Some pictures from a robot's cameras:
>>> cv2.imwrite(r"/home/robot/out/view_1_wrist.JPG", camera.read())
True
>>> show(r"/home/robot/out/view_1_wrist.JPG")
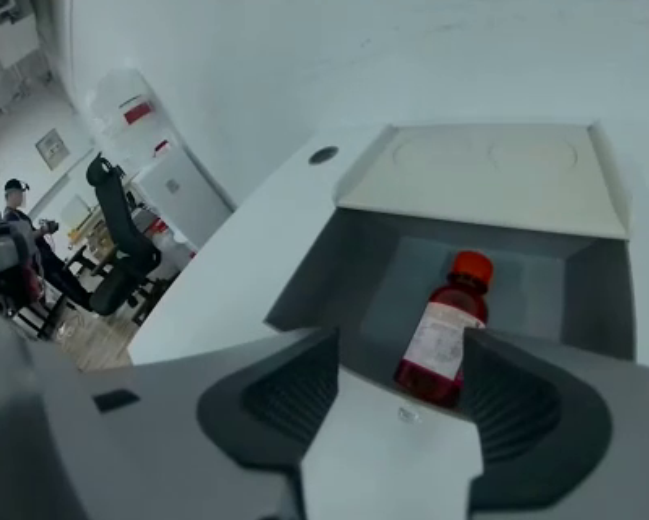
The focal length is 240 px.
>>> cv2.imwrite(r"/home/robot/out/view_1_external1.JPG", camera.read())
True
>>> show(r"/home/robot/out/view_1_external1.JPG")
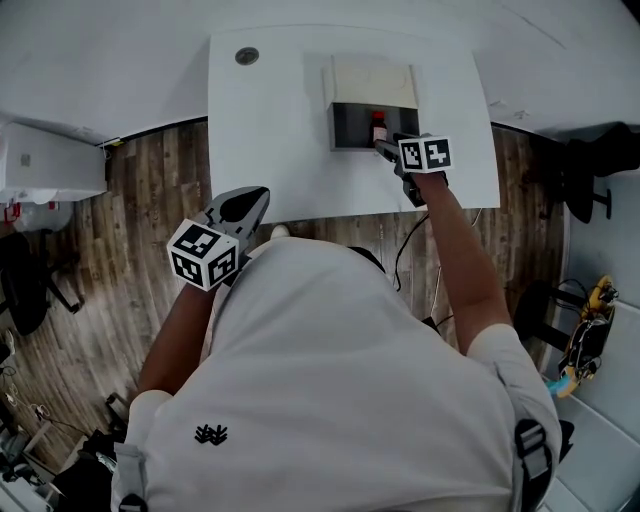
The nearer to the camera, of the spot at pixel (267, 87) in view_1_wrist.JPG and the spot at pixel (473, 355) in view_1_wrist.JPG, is the spot at pixel (473, 355) in view_1_wrist.JPG.
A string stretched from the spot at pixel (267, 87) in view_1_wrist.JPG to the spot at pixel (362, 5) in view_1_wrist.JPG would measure 0.31 metres.
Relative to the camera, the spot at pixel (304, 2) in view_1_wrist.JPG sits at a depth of 0.29 metres.
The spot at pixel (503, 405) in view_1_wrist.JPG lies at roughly 0.06 metres from the camera.
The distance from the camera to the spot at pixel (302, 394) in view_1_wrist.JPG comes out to 0.08 metres.
